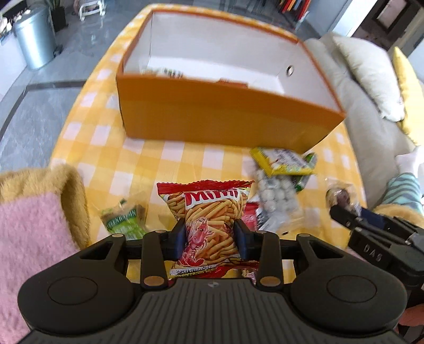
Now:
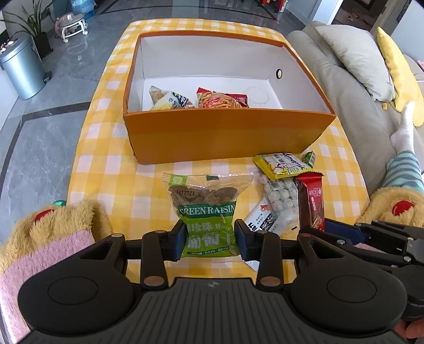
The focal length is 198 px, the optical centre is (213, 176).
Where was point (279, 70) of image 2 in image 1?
[291, 67]
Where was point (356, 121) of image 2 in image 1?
[362, 135]
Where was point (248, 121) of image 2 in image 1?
[251, 104]
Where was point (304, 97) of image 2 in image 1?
[313, 96]
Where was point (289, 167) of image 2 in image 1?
[288, 164]
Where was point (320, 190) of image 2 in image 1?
moved
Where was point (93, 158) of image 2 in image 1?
[81, 126]
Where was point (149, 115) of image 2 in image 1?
[145, 80]
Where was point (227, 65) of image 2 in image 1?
[237, 54]
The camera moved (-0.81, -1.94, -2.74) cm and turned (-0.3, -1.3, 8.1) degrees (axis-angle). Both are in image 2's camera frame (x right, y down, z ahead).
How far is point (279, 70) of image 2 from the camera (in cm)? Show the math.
Same point in image 1: (291, 67)
Lens distortion: too large to triangulate
Estimated depth ≈ 36.8 cm
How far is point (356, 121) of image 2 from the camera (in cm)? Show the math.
Same point in image 1: (362, 135)
Lens distortion: too large to triangulate
Estimated depth ≈ 50.1 cm
